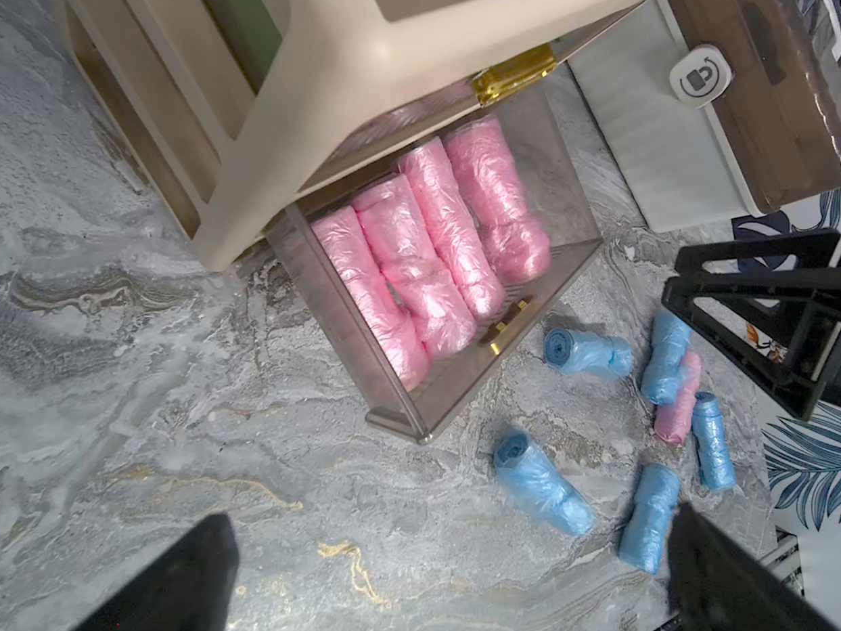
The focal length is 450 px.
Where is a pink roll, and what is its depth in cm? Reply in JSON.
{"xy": [337, 229], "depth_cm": 23.8}
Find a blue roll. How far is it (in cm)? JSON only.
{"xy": [531, 478], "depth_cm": 38.2}
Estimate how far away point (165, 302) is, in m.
0.283
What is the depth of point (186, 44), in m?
0.151
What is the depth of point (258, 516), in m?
0.296
